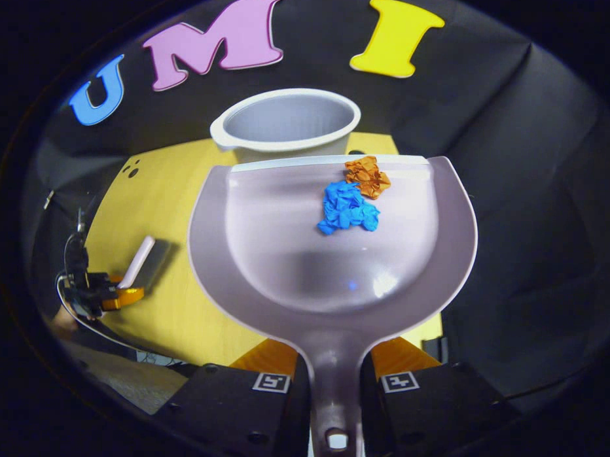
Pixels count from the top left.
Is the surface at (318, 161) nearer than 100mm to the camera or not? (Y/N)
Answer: N
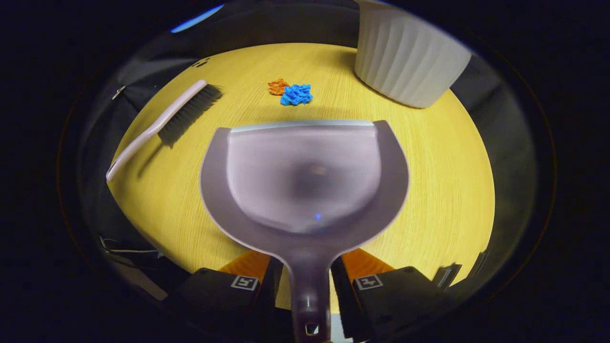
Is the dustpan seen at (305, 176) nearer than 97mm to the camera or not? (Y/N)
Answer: N
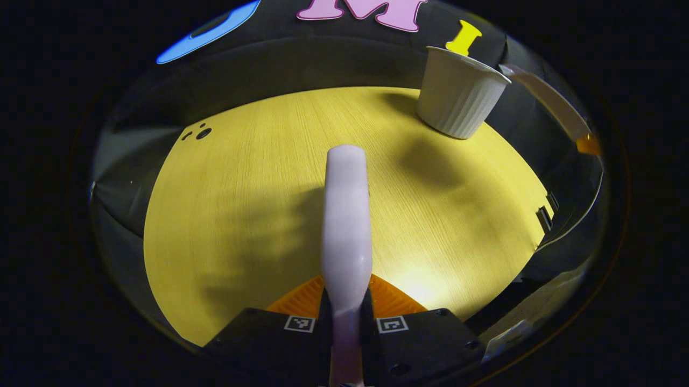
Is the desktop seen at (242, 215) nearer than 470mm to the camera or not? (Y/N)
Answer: Y
